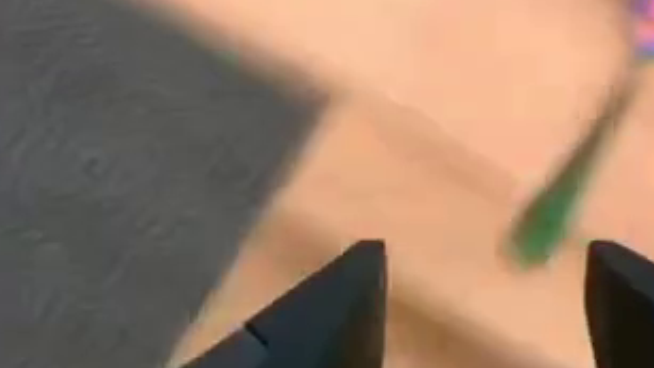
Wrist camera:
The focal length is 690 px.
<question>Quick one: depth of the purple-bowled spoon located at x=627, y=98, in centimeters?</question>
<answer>About 24.6 centimeters.</answer>
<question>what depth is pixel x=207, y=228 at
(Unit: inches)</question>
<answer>About 9.0 inches.</answer>
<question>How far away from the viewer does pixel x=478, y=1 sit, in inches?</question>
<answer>About 9.7 inches.</answer>
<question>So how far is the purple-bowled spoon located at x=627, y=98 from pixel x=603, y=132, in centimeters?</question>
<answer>About 1.7 centimeters.</answer>
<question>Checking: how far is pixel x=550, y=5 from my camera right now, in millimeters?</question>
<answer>About 249 millimeters.</answer>
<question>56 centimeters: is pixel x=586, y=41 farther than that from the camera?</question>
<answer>No.</answer>
